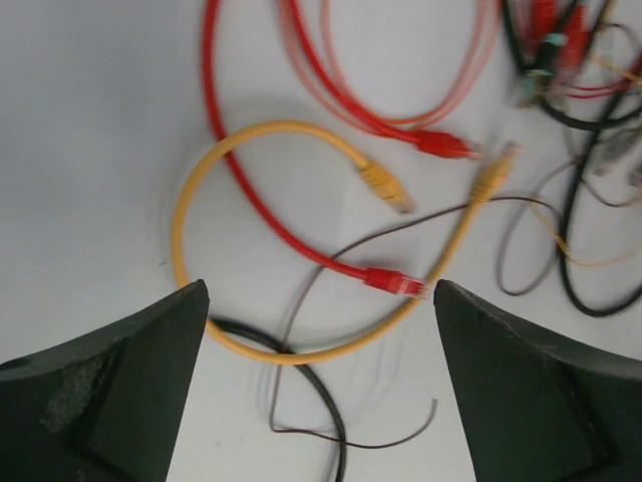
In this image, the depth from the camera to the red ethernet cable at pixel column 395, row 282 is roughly twenty-four centimetres.
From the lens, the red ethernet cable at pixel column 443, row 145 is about twenty-three centimetres away.
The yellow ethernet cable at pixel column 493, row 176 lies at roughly twenty-five centimetres from the camera.
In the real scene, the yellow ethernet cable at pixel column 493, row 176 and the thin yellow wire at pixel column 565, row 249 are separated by eleven centimetres, point to point.
